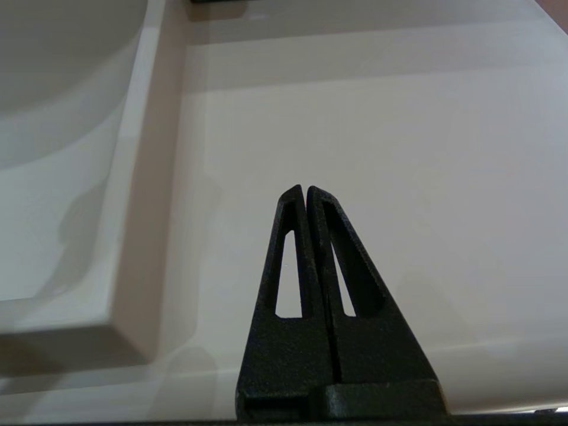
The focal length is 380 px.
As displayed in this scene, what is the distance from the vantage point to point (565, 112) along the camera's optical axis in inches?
12.39

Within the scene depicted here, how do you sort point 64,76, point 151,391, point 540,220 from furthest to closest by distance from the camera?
1. point 64,76
2. point 540,220
3. point 151,391

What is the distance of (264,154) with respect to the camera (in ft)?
0.999

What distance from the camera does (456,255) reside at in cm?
24.6

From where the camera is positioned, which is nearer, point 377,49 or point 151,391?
point 151,391

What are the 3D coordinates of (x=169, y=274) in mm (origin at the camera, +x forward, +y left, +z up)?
(247, 75, -40)

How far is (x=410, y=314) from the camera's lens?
8.76 inches

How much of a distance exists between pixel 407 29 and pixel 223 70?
19.3cm

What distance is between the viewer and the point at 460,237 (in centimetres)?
25.4

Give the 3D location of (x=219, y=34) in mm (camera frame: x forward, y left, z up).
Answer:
(399, 68, 188)

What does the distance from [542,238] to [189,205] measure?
24.3 centimetres

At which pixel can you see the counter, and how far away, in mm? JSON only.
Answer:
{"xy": [433, 178], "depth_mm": 283}

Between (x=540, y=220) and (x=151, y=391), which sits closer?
(x=151, y=391)

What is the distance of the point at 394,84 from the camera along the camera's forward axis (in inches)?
13.50

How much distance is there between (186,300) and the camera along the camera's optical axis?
0.773 ft

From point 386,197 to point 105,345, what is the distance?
0.200 meters

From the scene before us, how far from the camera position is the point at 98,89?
38.7 cm

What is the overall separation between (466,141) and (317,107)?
0.408ft
